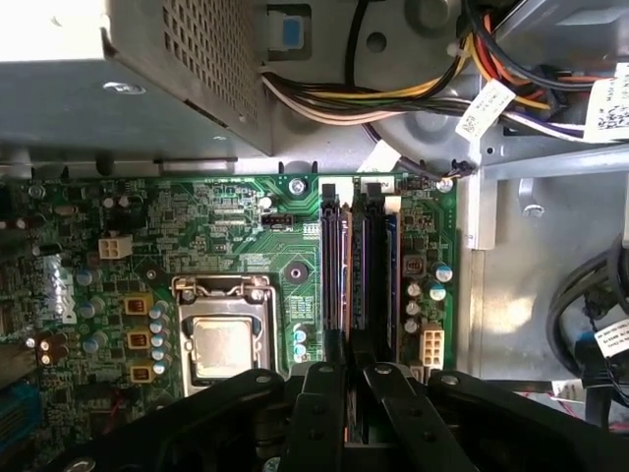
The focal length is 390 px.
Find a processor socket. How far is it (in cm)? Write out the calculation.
Location: (228, 312)
Edges: (180, 336), (274, 325)
Size in pixels = √((274 - 180)² + (336 - 325)²) = 95 px
Real size ≈ 4.9 cm
Distance = focal length × real size / size in pixels = 390 × 4.9 / 95 = 20.1 cm
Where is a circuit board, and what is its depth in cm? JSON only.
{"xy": [101, 250], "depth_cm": 18.9}
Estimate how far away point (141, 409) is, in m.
0.21
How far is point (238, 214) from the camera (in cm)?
19.5
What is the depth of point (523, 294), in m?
0.21
